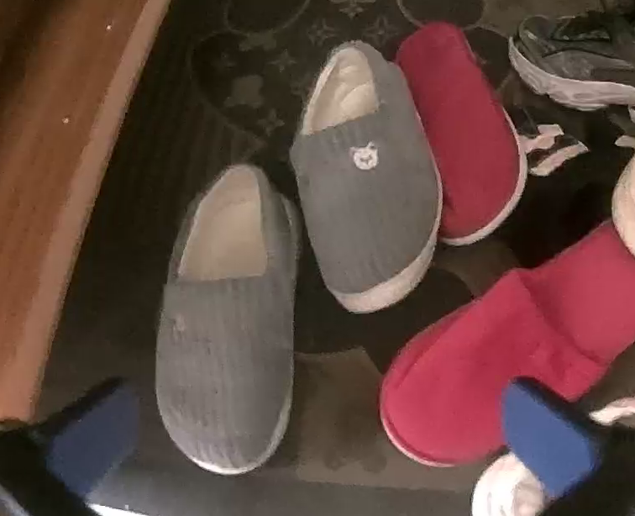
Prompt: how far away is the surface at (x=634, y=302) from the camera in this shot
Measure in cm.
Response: 43.4 centimeters.

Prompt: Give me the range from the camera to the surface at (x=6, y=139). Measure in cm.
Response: 47.2 centimeters.

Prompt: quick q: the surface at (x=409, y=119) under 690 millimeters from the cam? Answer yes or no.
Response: Yes.

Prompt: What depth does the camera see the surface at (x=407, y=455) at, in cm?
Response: 46.6 centimeters.

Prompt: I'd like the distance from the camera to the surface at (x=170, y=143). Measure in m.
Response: 0.656 meters.

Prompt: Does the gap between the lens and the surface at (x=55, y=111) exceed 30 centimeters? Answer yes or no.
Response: Yes.

